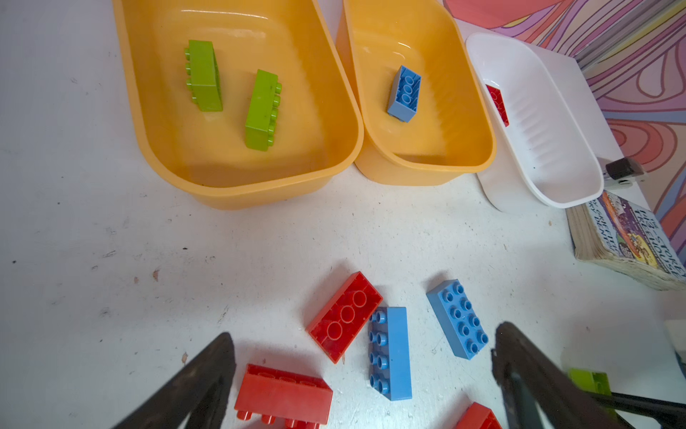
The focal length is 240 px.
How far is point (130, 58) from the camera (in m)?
0.16
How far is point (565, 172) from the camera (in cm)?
35.6
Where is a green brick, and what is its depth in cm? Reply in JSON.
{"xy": [203, 70], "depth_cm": 21.5}
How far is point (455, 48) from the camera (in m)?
0.32
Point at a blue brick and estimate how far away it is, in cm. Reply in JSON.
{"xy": [389, 355], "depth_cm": 19.5}
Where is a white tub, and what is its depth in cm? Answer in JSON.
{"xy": [544, 168], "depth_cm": 38.0}
